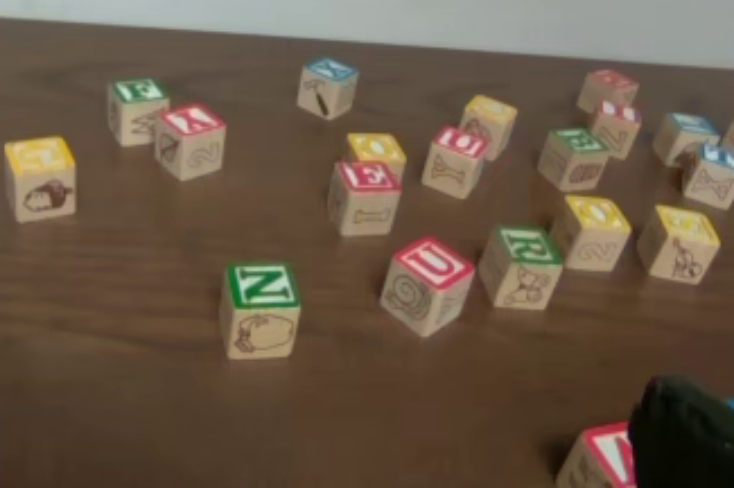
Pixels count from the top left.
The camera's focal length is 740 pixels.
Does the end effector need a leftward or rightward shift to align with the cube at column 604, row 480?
right
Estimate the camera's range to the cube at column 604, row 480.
261 millimeters
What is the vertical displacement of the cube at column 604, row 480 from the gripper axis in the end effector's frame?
down: 146 millimeters
